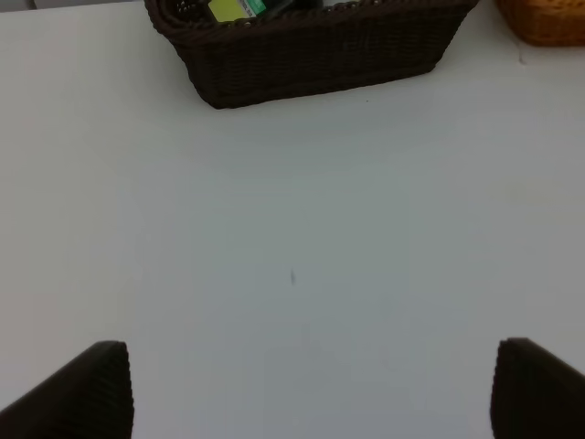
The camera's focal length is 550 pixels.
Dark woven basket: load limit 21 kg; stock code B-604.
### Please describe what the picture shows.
A dark woven basket holding some items stands at the far side of a mostly empty pale surface, with part of a brown object at the top right and two dark gripper fingers in the lower corners.

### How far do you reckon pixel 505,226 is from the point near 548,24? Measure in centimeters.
23.6 cm

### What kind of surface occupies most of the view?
It is a smooth, plain, pale surface.

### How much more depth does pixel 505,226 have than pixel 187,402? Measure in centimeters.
8.6 cm

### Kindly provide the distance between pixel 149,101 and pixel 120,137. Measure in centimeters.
5.2 cm

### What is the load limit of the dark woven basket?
21 kg

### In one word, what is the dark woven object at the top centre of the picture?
Basket

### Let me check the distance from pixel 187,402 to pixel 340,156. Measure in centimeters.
24.7 cm

